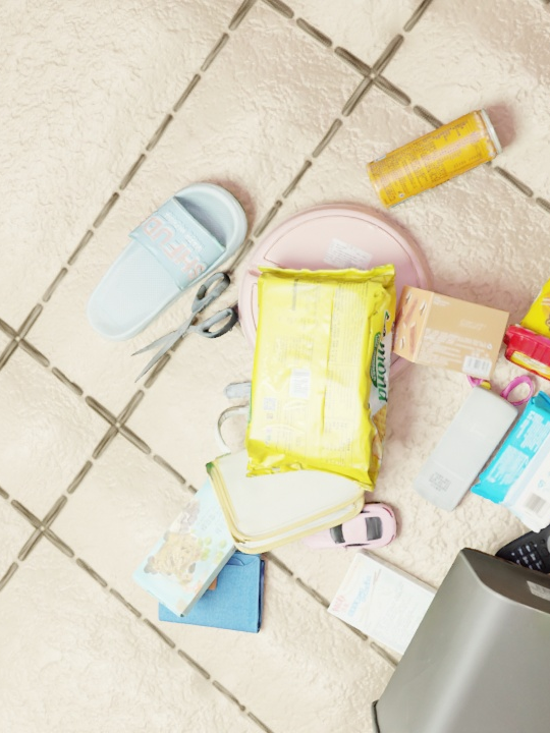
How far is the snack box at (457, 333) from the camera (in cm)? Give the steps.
Endpoints: (396, 319), (501, 347)
True span ≈ 11.8 cm
Span in pixels = √((501 − 396)² + (347 − 319)²) = 109 px
Focal length ≈ 930 px
Depth = focal length × true span / span in pixels = 930 × 11.8 / 109 = 100.7 cm
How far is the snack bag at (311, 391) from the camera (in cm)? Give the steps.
Endpoints: (385, 265), (366, 491)
True span ≈ 24.9 cm
Span in pixels = √((385 − 366)² + (491 − 265)²) = 227 px
Depth = focal length × true span / span in pixels = 930 × 24.9 / 227 = 102.0 cm
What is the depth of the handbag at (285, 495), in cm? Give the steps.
Endpoints: (214, 493), (365, 493)
True span ≈ 17.6 cm
Span in pixels = 365 − 214 = 151 px
Depth = focal length × true span / span in pixels = 930 × 17.6 / 151 = 108.4 cm
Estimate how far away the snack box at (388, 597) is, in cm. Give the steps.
Endpoints: (342, 580), (419, 624)
True span ≈ 10.5 cm
Span in pixels = √((419 − 342)² + (624 − 580)²) = 89 px
Depth = focal length × true span / span in pixels = 930 × 10.5 / 89 = 109.7 cm
